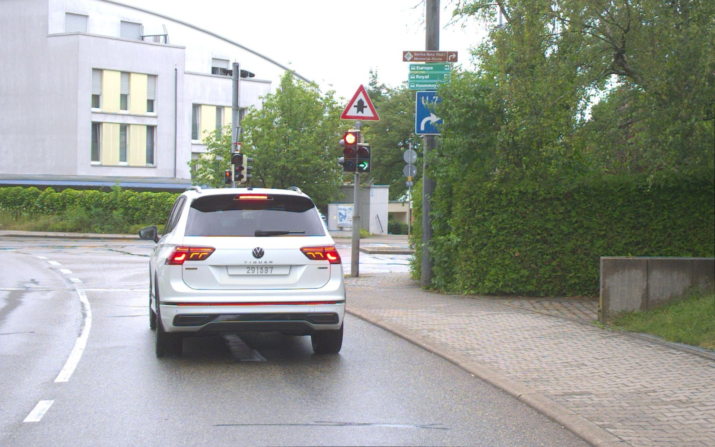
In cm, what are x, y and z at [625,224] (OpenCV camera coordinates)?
(410, 8, 1937)

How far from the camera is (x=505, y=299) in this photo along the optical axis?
1977cm

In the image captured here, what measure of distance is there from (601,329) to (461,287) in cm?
700

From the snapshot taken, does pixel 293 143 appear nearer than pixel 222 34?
Yes

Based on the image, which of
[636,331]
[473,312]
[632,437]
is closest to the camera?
[632,437]

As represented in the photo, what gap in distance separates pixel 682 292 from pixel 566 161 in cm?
693

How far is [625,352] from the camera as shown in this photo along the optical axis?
12.2m

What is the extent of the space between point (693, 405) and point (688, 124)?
986 cm

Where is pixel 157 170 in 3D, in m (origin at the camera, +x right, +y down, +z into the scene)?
(-10.86, -2.64, 70.13)

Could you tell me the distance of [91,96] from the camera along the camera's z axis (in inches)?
2601

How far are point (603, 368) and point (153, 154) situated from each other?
60.2 m

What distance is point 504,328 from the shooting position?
48.9ft

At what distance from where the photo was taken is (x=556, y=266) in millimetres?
19729

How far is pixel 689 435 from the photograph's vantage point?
8.34 metres

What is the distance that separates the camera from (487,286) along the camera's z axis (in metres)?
20.1

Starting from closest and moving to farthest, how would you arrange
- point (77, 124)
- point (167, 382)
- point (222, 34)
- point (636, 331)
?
point (167, 382) < point (636, 331) < point (77, 124) < point (222, 34)

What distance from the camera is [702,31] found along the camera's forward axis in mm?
20378

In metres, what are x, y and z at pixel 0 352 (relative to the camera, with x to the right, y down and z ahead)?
(-3.62, 1.35, 13.04)

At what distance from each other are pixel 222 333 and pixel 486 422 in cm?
335

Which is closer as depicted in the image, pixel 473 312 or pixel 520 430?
pixel 520 430

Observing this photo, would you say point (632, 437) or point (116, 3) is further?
point (116, 3)

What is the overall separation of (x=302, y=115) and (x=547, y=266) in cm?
3573

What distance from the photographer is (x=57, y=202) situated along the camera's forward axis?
195ft
